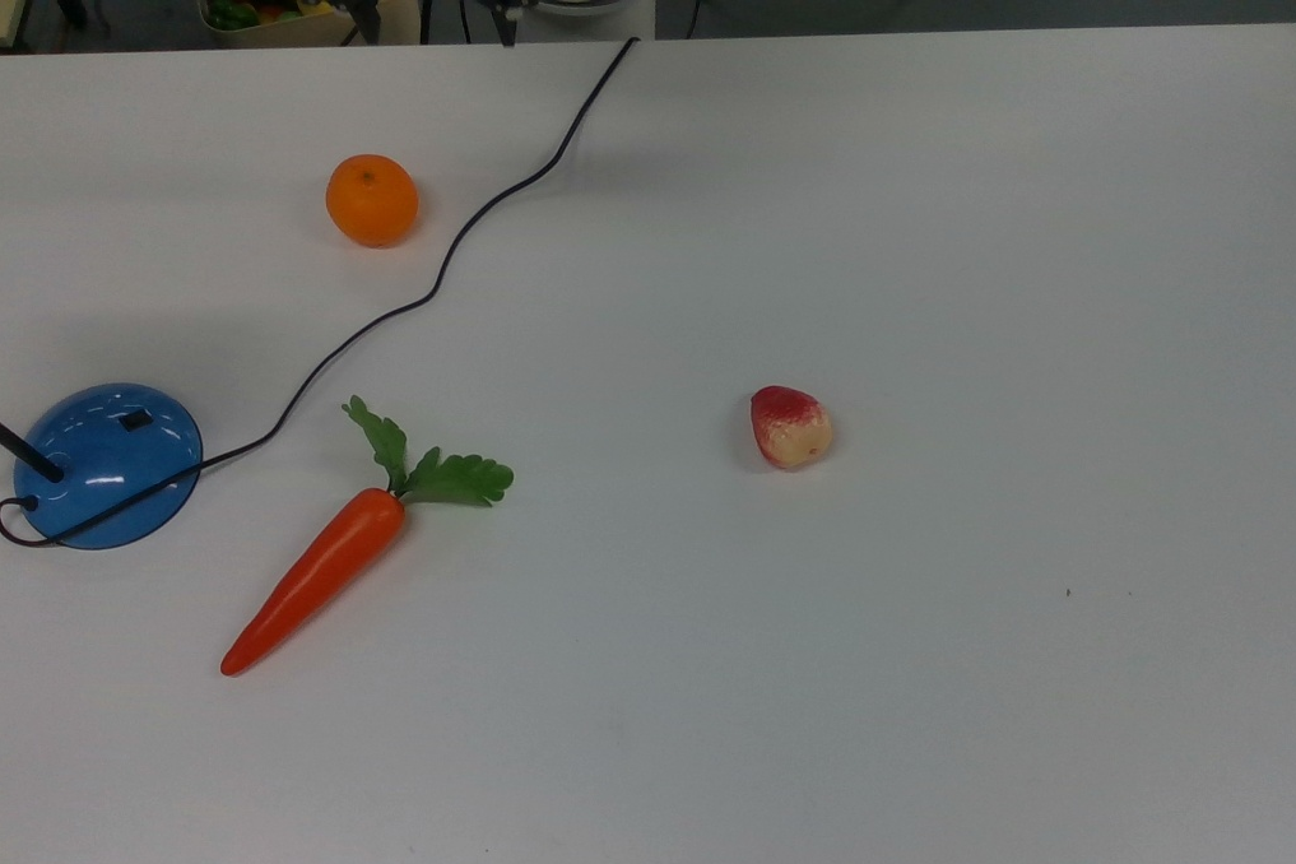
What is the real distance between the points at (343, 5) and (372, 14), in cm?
3.3
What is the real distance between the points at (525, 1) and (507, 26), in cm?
3.8
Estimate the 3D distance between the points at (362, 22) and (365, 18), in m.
0.003
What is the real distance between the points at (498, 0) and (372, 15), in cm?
10.1
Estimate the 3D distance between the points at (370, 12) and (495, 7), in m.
0.095
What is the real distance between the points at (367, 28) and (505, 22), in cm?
9.3
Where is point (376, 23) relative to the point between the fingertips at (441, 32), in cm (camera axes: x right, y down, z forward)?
-4.3, -0.5, -0.3
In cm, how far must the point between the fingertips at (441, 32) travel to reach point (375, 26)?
4.3
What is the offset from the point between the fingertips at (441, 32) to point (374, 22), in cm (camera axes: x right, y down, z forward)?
-4.4, -0.4, -0.7
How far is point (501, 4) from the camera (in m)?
0.710
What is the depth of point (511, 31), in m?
0.745
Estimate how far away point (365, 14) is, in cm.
73.7
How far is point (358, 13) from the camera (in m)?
0.731
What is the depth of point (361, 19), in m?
0.737
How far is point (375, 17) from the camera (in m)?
0.755
